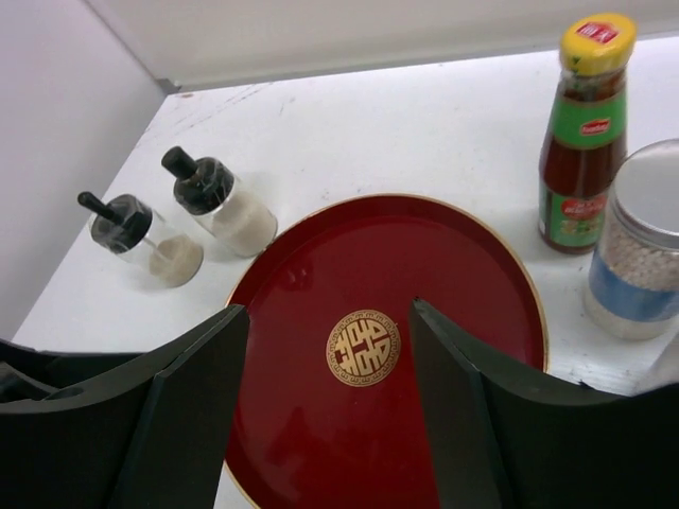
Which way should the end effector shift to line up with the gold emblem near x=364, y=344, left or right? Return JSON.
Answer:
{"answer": "right"}
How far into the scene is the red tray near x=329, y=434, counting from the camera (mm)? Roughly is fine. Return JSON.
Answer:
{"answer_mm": 349}
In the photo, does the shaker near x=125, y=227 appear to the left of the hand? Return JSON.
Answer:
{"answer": true}
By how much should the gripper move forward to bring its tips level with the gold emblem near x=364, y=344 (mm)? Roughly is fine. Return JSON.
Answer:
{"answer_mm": 102}
